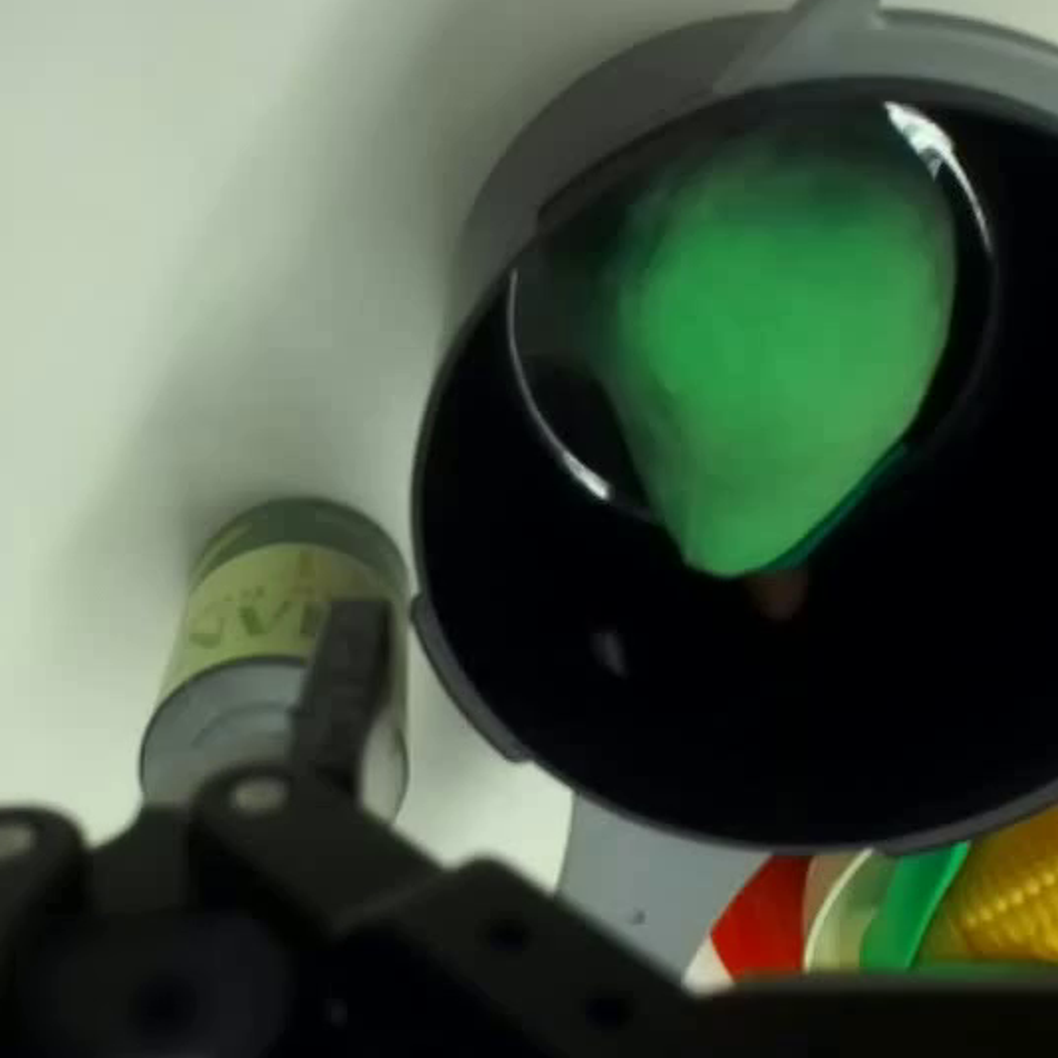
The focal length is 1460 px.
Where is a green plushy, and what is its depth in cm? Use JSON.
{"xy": [785, 253], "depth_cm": 19.2}
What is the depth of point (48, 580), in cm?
28.1
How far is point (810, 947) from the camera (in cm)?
27.0
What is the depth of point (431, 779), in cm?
30.4
